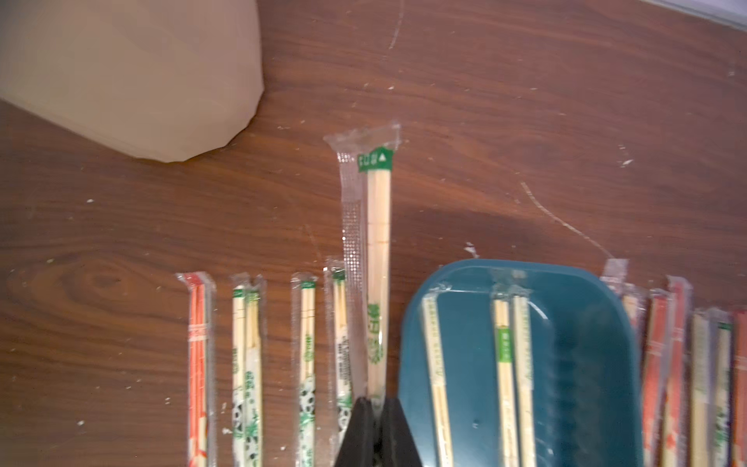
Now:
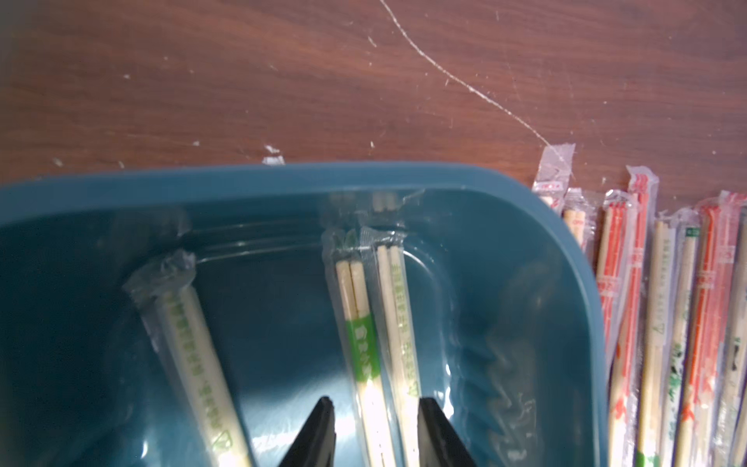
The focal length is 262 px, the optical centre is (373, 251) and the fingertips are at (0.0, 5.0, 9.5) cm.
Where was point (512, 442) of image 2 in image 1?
[587, 410]
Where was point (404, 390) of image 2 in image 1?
[523, 374]
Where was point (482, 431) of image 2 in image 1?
[567, 408]
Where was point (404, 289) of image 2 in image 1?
[528, 319]
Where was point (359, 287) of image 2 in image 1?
[505, 314]
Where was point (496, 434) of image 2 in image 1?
[576, 408]
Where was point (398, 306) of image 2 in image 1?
[524, 327]
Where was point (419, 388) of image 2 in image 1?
[532, 375]
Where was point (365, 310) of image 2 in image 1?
[507, 326]
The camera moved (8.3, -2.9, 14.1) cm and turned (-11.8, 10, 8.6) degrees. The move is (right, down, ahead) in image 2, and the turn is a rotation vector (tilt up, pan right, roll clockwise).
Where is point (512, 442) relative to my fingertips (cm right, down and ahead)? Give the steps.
Same point in image 1: (587, 410)
Lens distortion: small
Corrected for the turn = (587, 410) rotated by (11.8, -10, -8.6) degrees = (520, 307)
Parallax in y = 307 − 442 = -135 px
Pixels from centre = 307 − 251 = 56 px
Depth = (focal length × move down − pixels from centre × move ahead) / parallax = (262 × (-2.9) − 56 × 14.1) / (-135) = (-759.8 − 789.6) / (-135) = -1549.4 / (-135) = 11.5 cm
Right of the camera ≈ 6.1 cm
Down from the camera ≈ 7.8 cm
From the fingertips = (right, down, depth) − fingertips = (6.1, 7.8, 11.5) − (0.0, 5.0, 9.5) = (6.1, 2.8, 2.0) cm
Would closing now pinch that exact spot? no
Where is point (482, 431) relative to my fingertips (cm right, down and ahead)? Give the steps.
Same point in image 1: (567, 408)
Lens distortion: small
Corrected for the turn = (567, 408) rotated by (11.8, -10, -8.6) degrees = (506, 309)
Parallax in y = 309 − 431 = -122 px
Pixels from centre = 309 − 251 = 58 px
Depth = (focal length × move down − pixels from centre × move ahead) / parallax = (262 × (-2.9) − 58 × 14.1) / (-122) = (-759.8 − 817.8) / (-122) = -1577.6 / (-122) = 12.9 cm
Right of the camera ≈ 5.4 cm
Down from the camera ≈ 8.2 cm
From the fingertips = (right, down, depth) − fingertips = (5.4, 8.2, 12.9) − (0.0, 5.0, 9.5) = (5.4, 3.2, 3.4) cm
Would closing now pinch that exact spot? no
